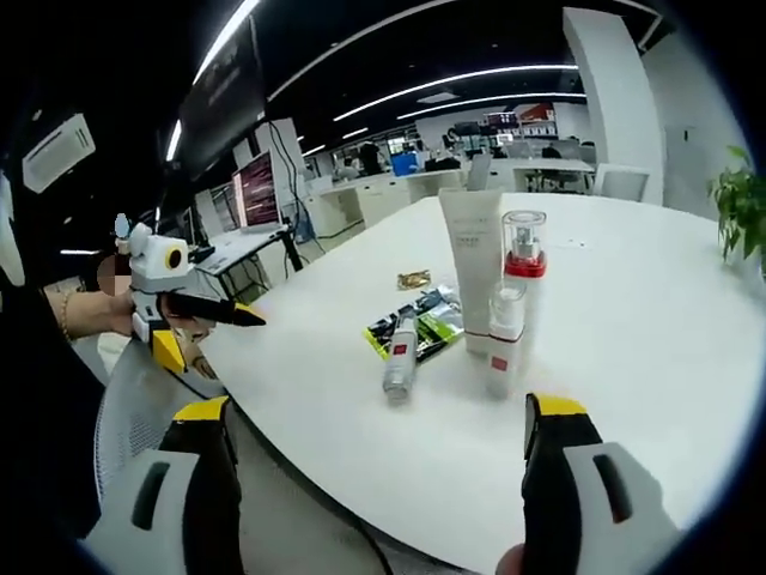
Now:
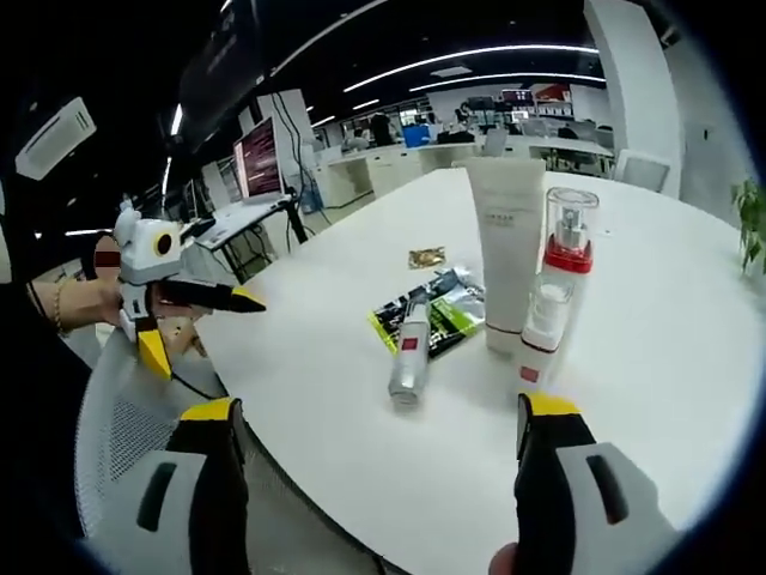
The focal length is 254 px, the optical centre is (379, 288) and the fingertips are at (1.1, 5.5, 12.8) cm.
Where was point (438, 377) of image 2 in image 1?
[425, 378]
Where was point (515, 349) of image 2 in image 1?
[488, 348]
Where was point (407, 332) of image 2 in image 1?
[397, 340]
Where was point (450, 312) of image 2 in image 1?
[435, 324]
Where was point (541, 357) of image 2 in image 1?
[506, 347]
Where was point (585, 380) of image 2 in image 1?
[556, 371]
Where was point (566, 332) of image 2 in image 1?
[528, 326]
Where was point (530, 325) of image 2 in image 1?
[494, 321]
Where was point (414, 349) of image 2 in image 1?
[403, 354]
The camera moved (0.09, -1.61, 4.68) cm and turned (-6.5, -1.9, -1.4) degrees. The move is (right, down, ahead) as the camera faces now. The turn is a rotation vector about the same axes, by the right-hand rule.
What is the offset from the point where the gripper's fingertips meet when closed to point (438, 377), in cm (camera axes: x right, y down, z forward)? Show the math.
Match in image 1: (425, 378)
Lens distortion: small
Without the rotation = (425, 378) rotated by (6.5, 1.9, 1.4) degrees = (430, 348)
Shift in y = 348 - 377 = -29 px
Pixels from centre = 348 - 288 = 60 px
Depth = (focal length × move down - pixels from centre × move ahead) / shift = (254 × (-1.61) - 60 × 4.68) / (-29) = (-408.94 - 280.8) / (-29) = -689.74 / (-29) = 23.8 cm
Right of the camera ≈ 5.9 cm
Down from the camera ≈ 9.0 cm
Offset = (right, down, depth) - fingertips = (5.9, 9.0, 23.8) - (1.1, 5.5, 12.8) = (4.8, 3.5, 11.0) cm
Between the fingers? no
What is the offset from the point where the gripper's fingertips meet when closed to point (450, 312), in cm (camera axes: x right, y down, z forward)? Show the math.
Match in image 1: (435, 324)
Lens distortion: small
Without the rotation = (435, 324) rotated by (6.5, 1.9, 1.4) degrees = (443, 297)
Shift in y = 297 - 312 = -15 px
Pixels from centre = 297 - 288 = 9 px
Depth = (focal length × move down - pixels from centre × move ahead) / shift = (254 × (-1.61) - 9 × 4.68) / (-15) = (-408.94 - 42.12) / (-15) = -451.06 / (-15) = 30.1 cm
Right of the camera ≈ 8.6 cm
Down from the camera ≈ 2.9 cm
Offset = (right, down, depth) - fingertips = (8.6, 2.9, 30.1) - (1.1, 5.5, 12.8) = (7.5, -2.6, 17.3) cm
Between the fingers? no
